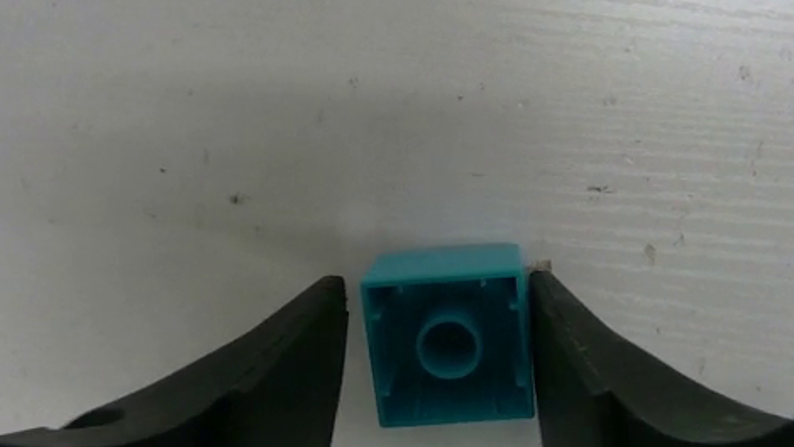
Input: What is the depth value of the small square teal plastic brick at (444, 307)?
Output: 0.136 meters.
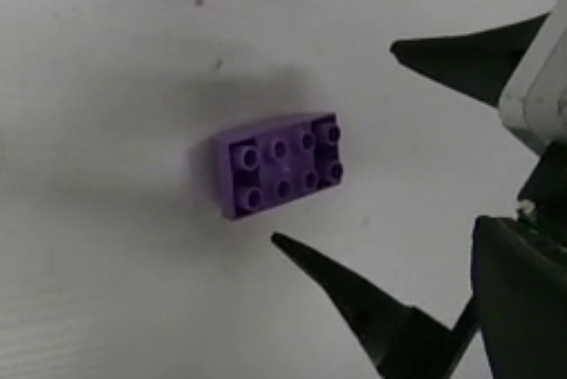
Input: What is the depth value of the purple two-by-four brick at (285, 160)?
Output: 0.351 meters.
